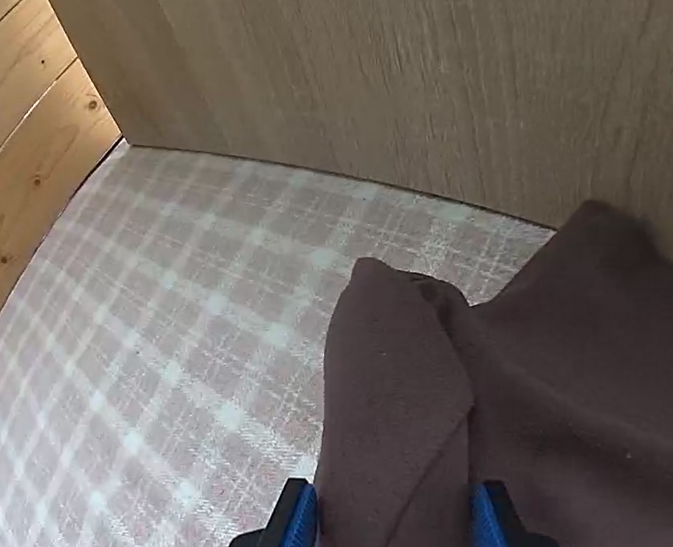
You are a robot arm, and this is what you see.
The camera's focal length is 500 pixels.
(1) Quick one: depth of the wooden panel at [552, 29]?
Solution: 13.5 cm.
(2) Estimate depth: the sweater at [672, 471].
Solution: 12.5 cm.
(3) Please tell me the depth of the point at [612, 442] as seen from the camera.
Solution: 13.7 cm.
(4) camera to the point at [529, 300] distance pls
Solution: 17.7 cm.
(5) Estimate the distance that separates the wooden panel at [552, 29] and the sweater at [672, 471].
Solution: 15.0 cm.
